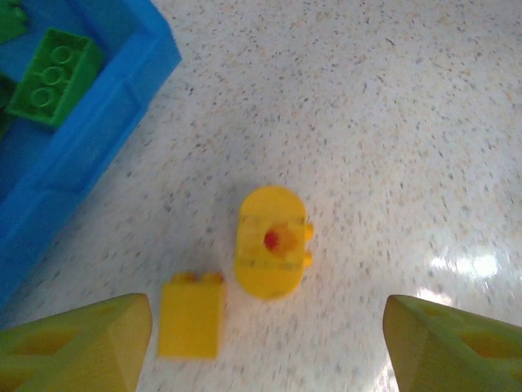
> Suppose the squarish yellow lego located at (x=190, y=314) and the rounded yellow lego located at (x=271, y=241) switched positions. On which side of the rounded yellow lego located at (x=271, y=241) would the squarish yellow lego located at (x=190, y=314) then be, left or right? Answer in JSON.
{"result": "right"}
> If the aim is to nudge the squarish yellow lego located at (x=190, y=314) so it ends up further from the rounded yellow lego located at (x=271, y=241), should the gripper contact the squarish yellow lego located at (x=190, y=314) on its left or right side from the camera's perspective? Answer in JSON.
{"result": "right"}
> Viewing this photo on a small screen that starts at the top and scrolls down, which of the squarish yellow lego located at (x=190, y=314) or the rounded yellow lego located at (x=271, y=241) comes into view first? Answer in JSON.
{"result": "the rounded yellow lego"}
